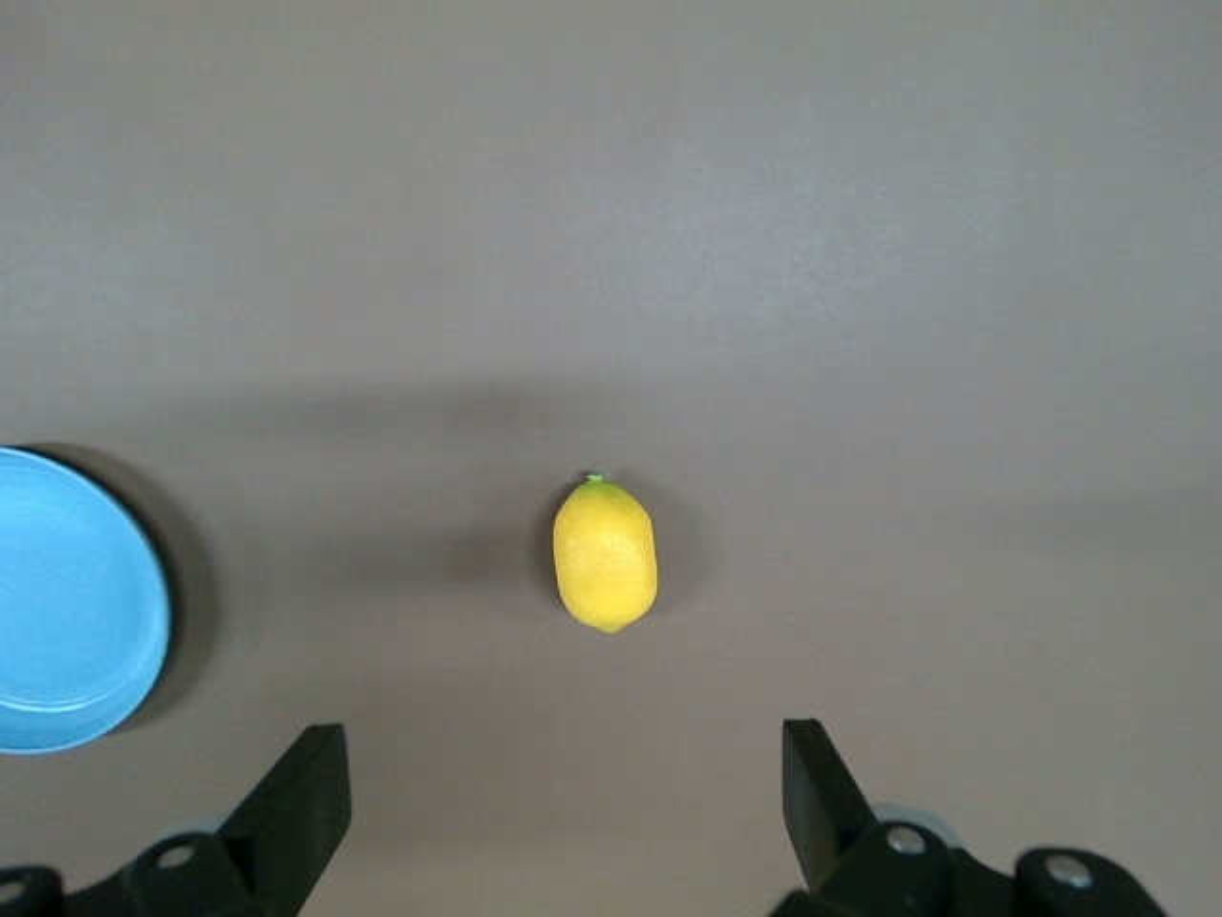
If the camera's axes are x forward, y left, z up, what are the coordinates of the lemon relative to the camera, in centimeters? (41.0, 0.6, -5.1)
